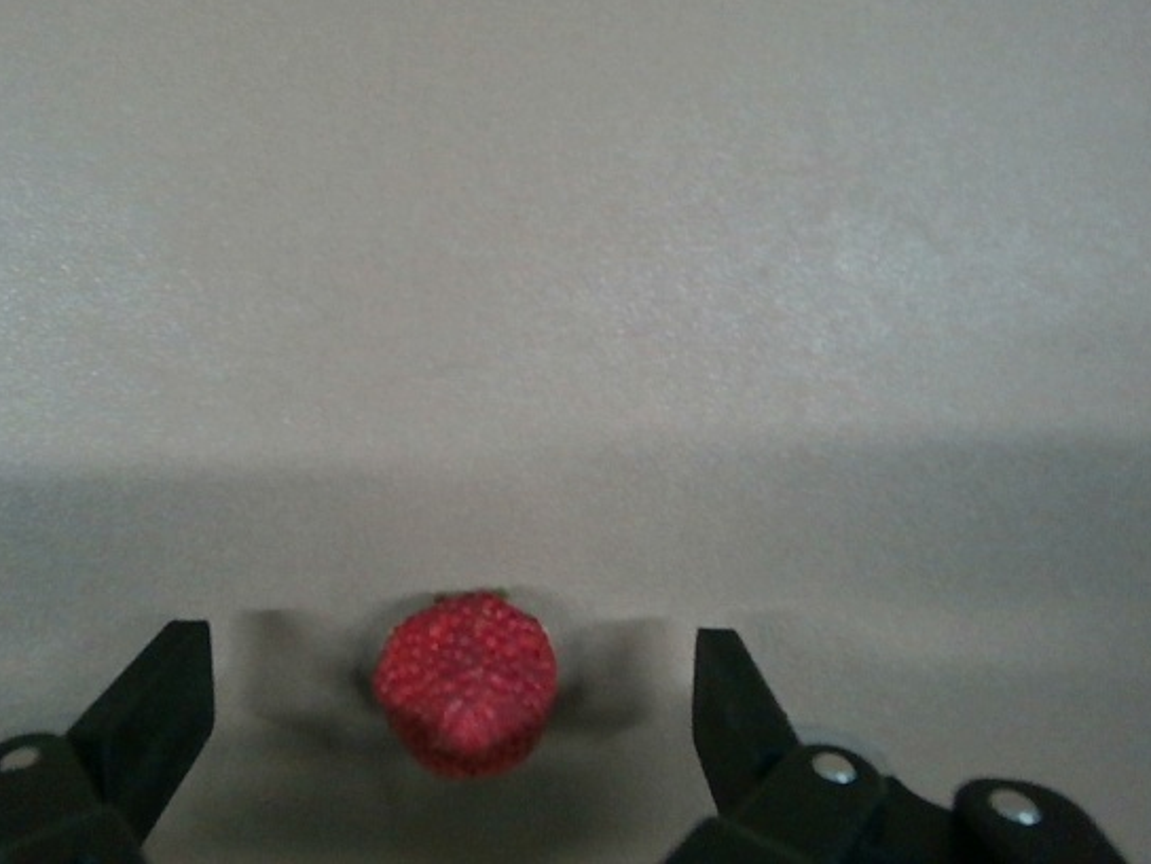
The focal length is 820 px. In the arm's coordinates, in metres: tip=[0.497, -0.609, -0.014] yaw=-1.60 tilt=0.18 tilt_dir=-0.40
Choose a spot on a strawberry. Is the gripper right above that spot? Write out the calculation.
Strawberry: at (464, 680)
Spot straight below the gripper: (454, 675)
Offset right in the image ≈ 0.002 m
Offset up in the image ≈ 0.007 m
Image right, in the arm's axes = (cos(yaw), sin(yaw)) = (cos(-1.60), sin(-1.60)) = (-0.029, -1.000)
Image up, in the arm's axes = (-sin(yaw), cos(yaw)) = (1.000, -0.029)
Move = offset right * image right + offset up * image up = 0.002 * (-0.029, -1.000) + 0.007 * (1.000, -0.029) = (0.007, -0.002) m
Goal = tip + move = (0.497, -0.609) + (0.007, -0.002) = (0.504, -0.611) m
Distance to move = sqrt(0.007^2 + (-0.002)^2) = 0.007 m
Lined up (within 0.02 m)? 0.007 < 0.02, so yes
